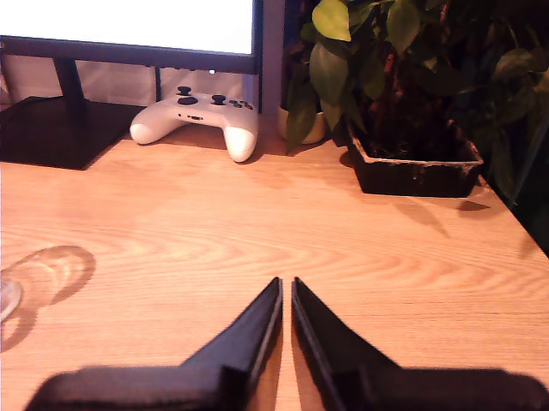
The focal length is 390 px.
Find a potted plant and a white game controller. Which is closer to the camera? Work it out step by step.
Potted plant: at (420, 76), depth: about 36.4 cm
White game controller: at (235, 116), depth: about 45.7 cm
Comparison: 36.4 < 45.7
Closer to the camera: potted plant
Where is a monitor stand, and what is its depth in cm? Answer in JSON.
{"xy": [63, 132], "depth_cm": 49.0}
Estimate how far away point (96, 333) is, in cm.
25.5
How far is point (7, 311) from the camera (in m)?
0.266
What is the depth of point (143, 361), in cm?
23.9
